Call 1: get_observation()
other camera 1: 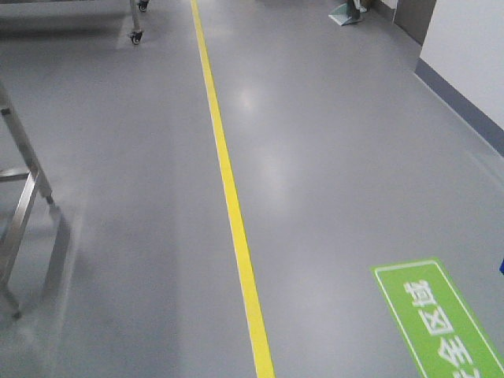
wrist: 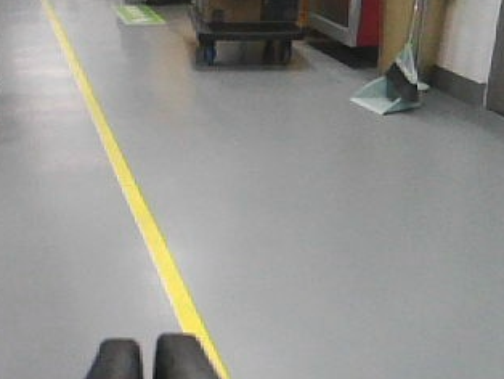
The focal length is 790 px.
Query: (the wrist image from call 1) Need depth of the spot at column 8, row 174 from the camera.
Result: About 271 cm
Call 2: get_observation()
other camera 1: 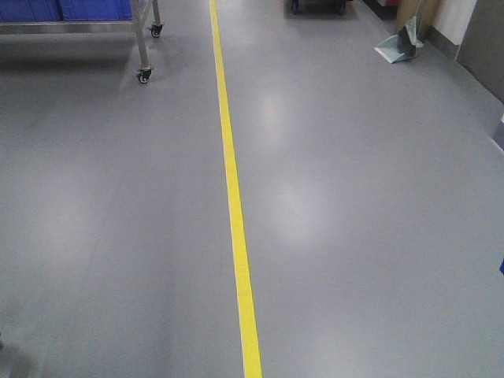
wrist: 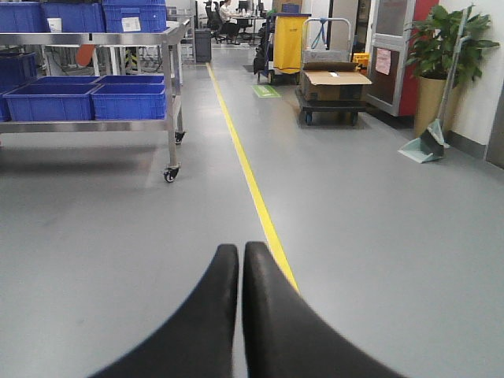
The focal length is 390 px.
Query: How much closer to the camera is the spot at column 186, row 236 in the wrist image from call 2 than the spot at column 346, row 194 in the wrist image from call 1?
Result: 84 cm
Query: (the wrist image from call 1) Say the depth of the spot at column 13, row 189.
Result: About 259 cm
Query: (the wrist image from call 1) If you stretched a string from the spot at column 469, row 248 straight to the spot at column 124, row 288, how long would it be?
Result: About 102 cm
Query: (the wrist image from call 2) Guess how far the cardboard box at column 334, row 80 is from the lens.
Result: About 360 cm
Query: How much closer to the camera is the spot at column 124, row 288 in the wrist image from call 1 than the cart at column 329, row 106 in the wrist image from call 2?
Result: 152 cm
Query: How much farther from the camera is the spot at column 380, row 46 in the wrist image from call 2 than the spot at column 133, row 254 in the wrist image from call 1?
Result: 156 cm
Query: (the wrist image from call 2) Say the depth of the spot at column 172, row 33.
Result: About 219 cm
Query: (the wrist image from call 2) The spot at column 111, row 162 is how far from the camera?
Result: About 275 cm
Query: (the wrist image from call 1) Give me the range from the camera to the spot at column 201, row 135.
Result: About 322 cm
